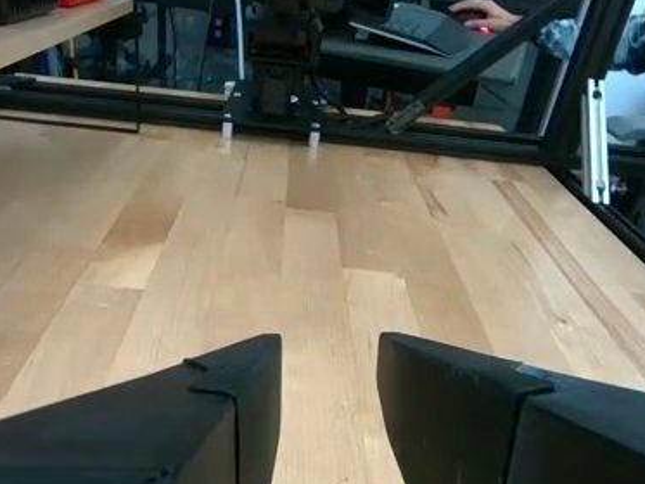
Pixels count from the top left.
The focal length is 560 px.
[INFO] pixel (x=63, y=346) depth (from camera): 12 in
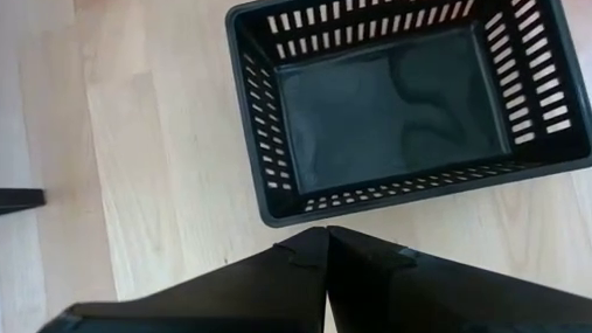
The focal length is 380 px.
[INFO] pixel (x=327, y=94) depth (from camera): 9 in
